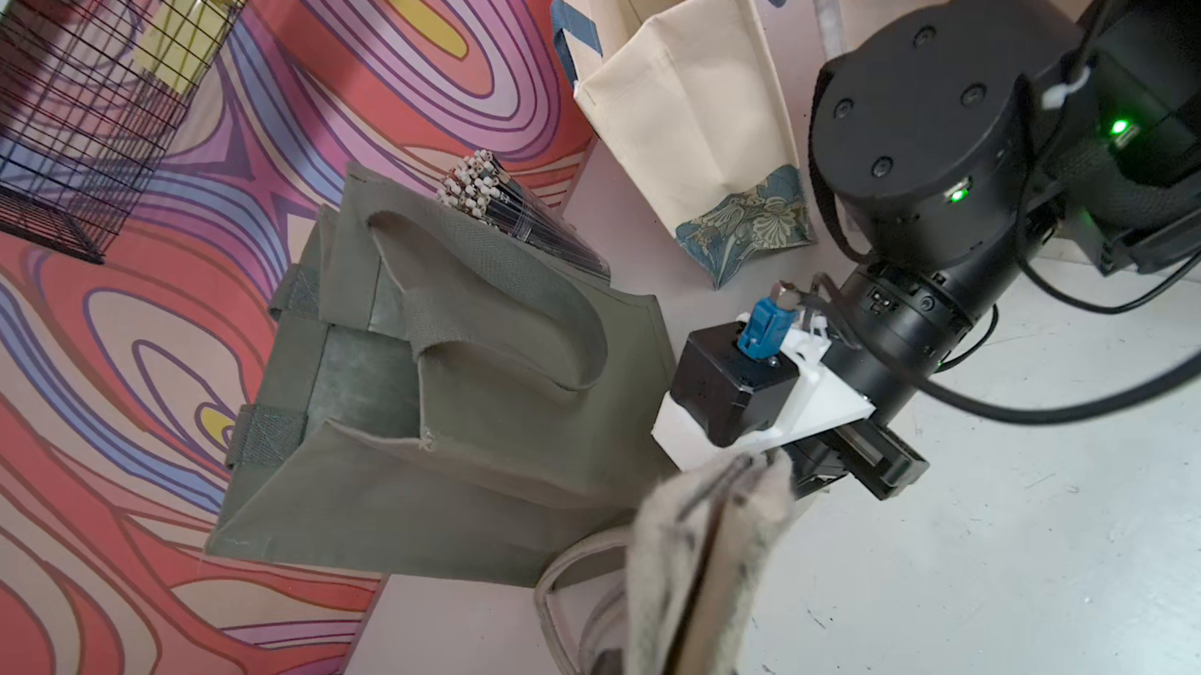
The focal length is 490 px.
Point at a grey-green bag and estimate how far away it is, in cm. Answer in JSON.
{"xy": [444, 443], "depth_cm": 26.8}
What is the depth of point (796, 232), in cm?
47.0
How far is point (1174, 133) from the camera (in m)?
0.149
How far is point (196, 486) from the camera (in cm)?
49.0
